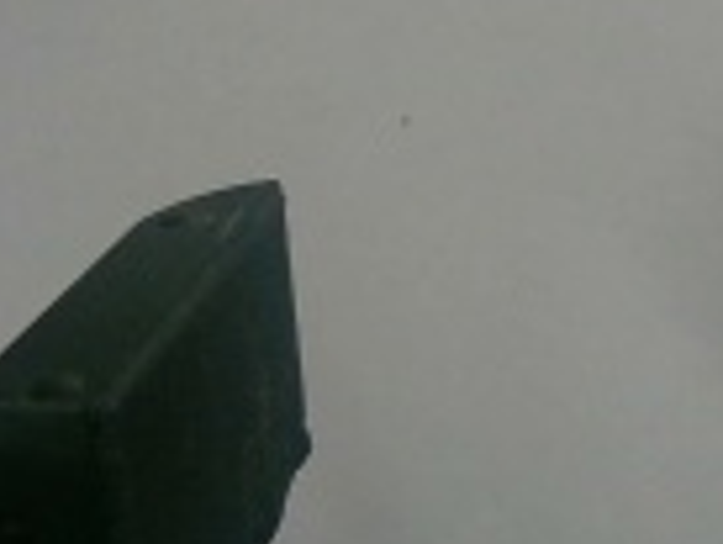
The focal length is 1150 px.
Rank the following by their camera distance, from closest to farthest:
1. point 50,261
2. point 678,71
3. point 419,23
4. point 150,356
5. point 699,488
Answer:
point 150,356 < point 699,488 < point 678,71 < point 419,23 < point 50,261

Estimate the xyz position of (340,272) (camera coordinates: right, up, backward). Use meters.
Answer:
(-0.002, 0.000, -0.192)

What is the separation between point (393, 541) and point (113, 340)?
0.091 metres

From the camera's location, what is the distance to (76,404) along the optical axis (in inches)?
2.99

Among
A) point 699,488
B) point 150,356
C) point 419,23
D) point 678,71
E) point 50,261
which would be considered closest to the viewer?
point 150,356

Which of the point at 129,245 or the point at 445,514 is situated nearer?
the point at 129,245

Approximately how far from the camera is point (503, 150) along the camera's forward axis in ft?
0.607

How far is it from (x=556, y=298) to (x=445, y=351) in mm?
19

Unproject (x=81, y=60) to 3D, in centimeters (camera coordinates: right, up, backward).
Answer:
(-5.5, 4.3, -25.1)

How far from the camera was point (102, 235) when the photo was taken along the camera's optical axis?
0.224 metres

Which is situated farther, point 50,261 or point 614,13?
point 50,261

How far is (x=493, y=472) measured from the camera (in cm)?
16.2

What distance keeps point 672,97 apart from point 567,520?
0.067m

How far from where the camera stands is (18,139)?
0.818 feet

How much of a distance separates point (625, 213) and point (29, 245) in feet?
0.393

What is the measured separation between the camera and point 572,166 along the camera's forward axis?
0.177 m

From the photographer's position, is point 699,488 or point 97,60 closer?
point 699,488

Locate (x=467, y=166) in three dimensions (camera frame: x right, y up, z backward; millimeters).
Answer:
(18, 17, -188)

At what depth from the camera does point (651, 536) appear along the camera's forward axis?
0.146 m

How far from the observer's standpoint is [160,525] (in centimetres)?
8.3

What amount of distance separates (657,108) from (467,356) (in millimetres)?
48

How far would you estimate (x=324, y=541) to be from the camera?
0.171 m

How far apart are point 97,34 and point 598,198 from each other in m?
0.125
